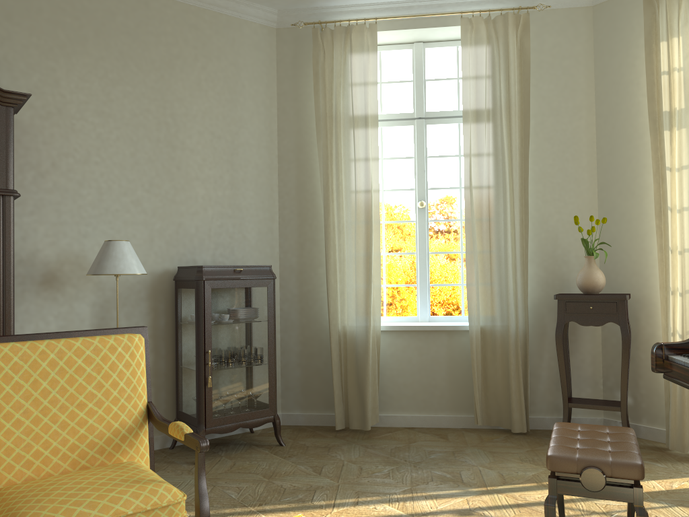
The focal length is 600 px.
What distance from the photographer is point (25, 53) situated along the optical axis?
13.3 ft

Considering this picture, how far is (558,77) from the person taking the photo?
16.3 ft

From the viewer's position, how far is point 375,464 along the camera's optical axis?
4074 millimetres

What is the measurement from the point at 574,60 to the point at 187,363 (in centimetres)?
394

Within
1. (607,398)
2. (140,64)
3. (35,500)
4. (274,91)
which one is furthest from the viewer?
(274,91)

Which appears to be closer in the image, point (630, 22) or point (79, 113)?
point (79, 113)

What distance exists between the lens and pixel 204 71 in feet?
15.9

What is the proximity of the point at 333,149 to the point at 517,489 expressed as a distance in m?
2.96

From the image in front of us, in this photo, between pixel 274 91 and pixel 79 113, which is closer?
pixel 79 113

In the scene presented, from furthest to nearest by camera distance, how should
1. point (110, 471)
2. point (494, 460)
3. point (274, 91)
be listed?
1. point (274, 91)
2. point (494, 460)
3. point (110, 471)

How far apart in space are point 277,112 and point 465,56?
167 centimetres

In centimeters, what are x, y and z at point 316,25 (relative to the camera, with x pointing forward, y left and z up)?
(524, 25, 204)

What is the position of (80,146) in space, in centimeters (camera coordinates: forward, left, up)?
(426, 189, 80)

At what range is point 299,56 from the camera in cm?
526

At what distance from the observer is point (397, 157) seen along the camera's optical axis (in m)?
5.44

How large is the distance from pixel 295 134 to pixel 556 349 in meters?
2.81

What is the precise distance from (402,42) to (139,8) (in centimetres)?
227

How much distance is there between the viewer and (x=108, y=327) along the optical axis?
4341mm

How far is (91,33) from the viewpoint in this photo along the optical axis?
4.33 metres

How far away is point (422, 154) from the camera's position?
212 inches

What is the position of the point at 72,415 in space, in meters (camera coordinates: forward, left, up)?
(2.38, 1.08, -0.63)

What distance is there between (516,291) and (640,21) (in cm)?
231

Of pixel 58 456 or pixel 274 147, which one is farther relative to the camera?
pixel 274 147
